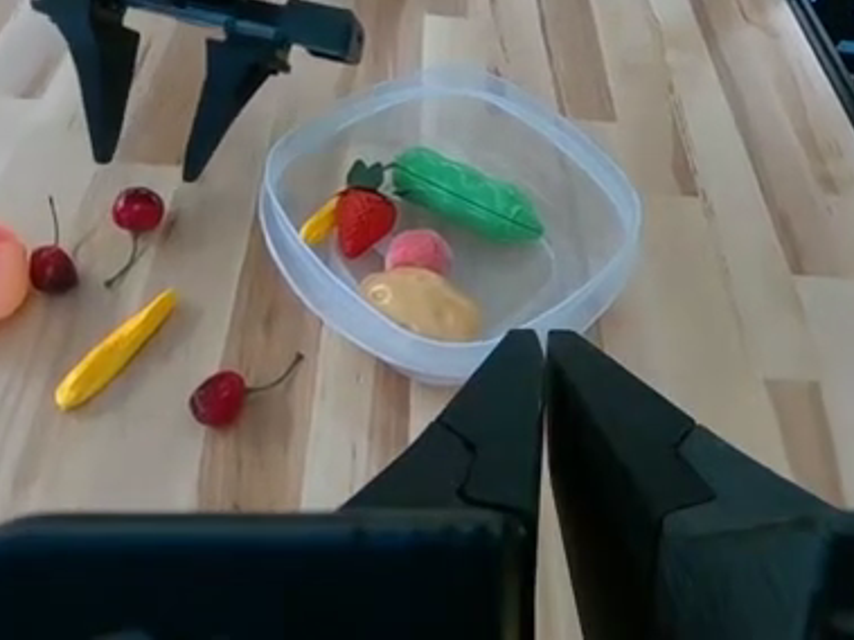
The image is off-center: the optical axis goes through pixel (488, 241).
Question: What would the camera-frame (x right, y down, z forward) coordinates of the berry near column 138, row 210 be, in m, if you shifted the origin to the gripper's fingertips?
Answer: (-0.187, -0.035, 0.259)

